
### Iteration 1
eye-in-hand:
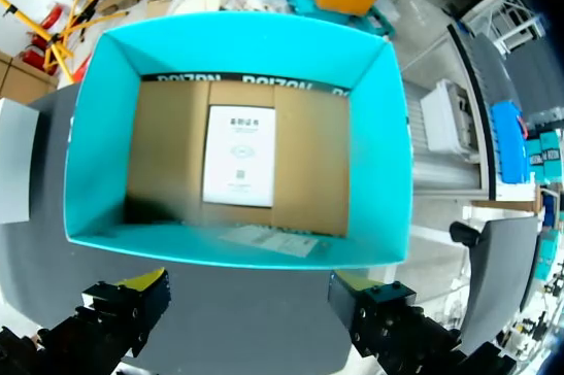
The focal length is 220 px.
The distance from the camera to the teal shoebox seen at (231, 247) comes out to 23.5 centimetres.

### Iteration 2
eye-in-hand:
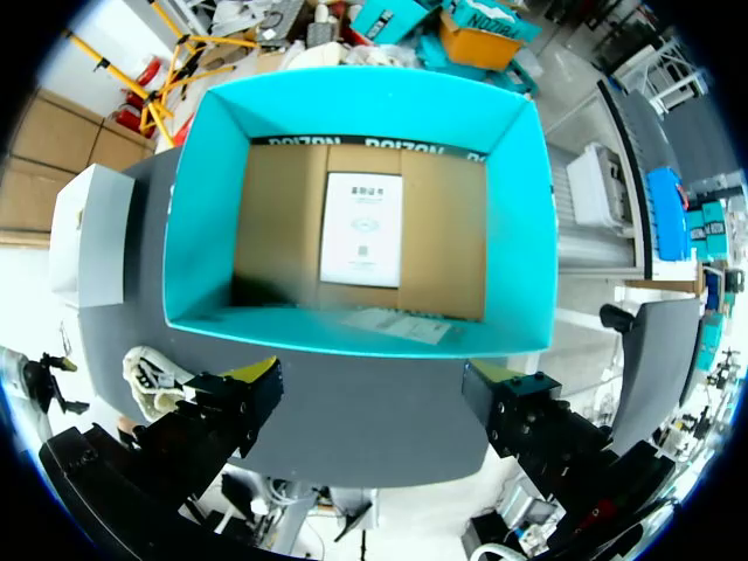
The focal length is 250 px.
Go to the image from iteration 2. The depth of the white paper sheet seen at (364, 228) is 34.5 centimetres.
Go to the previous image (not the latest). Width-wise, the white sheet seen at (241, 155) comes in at 11.1 centimetres.
